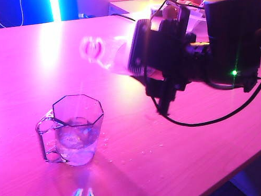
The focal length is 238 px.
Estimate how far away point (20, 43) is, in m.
0.773
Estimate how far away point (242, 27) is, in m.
0.278
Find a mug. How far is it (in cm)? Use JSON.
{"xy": [72, 135], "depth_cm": 36.3}
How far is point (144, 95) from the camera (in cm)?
60.8
